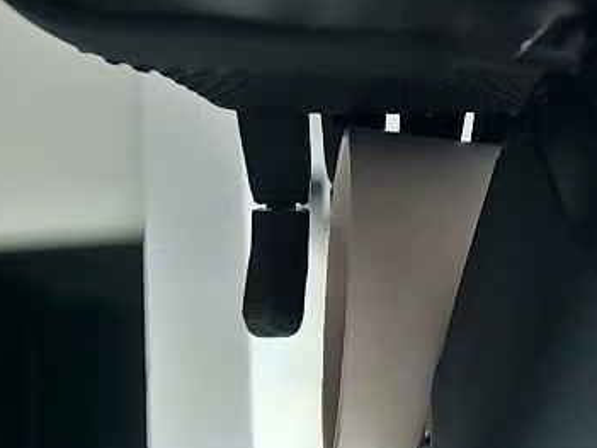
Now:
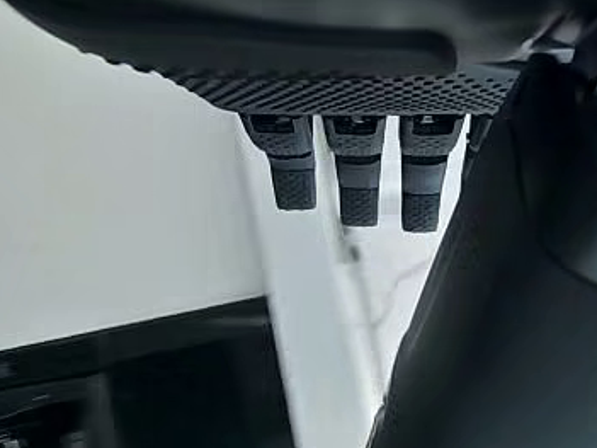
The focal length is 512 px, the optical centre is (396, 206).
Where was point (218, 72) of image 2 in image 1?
on the gripper
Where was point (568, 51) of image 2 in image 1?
on the gripper
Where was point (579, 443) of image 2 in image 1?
on the gripper
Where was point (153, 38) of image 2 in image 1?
on the gripper
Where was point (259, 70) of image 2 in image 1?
on the gripper
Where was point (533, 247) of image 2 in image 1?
on the gripper
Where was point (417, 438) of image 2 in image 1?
on the gripper
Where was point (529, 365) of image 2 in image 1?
on the gripper
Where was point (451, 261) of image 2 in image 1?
on the gripper
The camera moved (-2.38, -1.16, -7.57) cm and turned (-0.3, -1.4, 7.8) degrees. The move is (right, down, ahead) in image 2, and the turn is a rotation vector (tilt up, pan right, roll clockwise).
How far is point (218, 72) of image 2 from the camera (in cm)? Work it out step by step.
Match in image 1: it moves with the camera, so can't triangulate
Depth ≈ 6.6 cm
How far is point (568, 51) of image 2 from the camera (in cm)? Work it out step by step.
Match in image 1: it moves with the camera, so can't triangulate
Depth ≈ 6.0 cm
